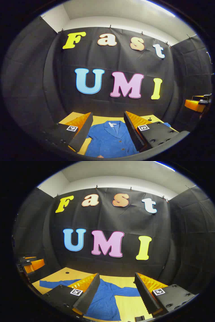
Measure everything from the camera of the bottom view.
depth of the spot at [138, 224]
70.2cm
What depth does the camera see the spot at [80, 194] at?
76.8cm
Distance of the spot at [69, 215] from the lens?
77.4cm
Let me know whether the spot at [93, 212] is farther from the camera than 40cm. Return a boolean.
true
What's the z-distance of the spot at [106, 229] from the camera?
74.4cm
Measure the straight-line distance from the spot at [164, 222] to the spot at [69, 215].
121.1cm
